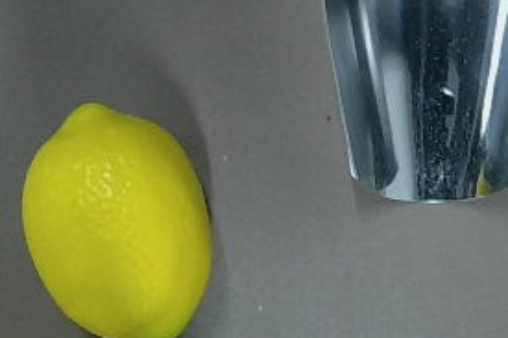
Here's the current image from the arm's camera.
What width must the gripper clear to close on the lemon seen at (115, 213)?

2.8 inches.

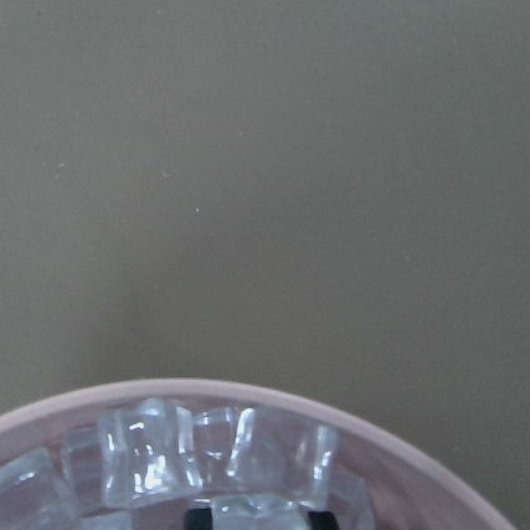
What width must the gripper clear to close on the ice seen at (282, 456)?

1.1 inches.

